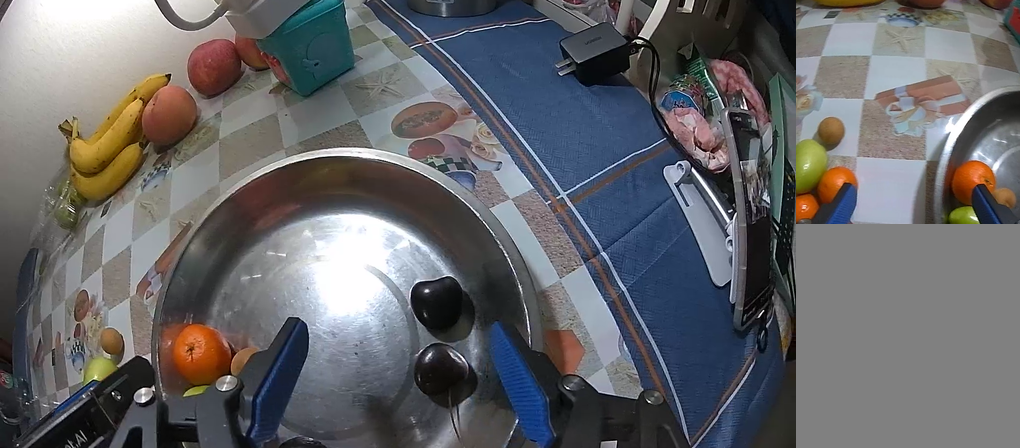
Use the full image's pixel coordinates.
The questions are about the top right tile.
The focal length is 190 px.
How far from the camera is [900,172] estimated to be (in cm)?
17.1

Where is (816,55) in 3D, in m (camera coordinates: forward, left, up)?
(0.223, 0.120, 0.077)

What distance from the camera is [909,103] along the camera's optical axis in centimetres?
20.2

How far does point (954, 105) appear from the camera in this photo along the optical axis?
20.4 cm

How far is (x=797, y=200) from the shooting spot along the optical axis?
0.12 meters

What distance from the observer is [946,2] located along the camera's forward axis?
0.29 m

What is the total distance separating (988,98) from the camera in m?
0.17

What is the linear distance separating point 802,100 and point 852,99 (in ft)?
0.21

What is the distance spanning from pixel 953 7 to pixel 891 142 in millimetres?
253

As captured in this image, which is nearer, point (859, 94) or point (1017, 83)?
point (859, 94)

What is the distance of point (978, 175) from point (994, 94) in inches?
3.29

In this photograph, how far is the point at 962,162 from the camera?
17.0 cm

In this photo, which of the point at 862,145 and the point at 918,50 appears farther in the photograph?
the point at 918,50

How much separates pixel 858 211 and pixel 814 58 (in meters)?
0.19

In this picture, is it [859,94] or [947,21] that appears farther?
[947,21]

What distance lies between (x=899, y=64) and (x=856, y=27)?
9.5 centimetres

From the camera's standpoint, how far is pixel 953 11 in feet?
0.92

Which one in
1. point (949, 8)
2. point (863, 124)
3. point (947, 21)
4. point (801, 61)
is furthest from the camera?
point (949, 8)

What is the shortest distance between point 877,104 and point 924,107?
0.05 metres

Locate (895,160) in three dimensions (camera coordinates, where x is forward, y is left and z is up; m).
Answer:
(0.176, 0.012, -0.046)

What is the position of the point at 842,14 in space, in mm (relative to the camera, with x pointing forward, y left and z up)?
(260, 104, 158)

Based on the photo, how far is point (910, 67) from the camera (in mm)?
221

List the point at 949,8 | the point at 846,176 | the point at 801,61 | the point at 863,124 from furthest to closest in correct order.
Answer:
the point at 949,8 > the point at 801,61 > the point at 863,124 > the point at 846,176
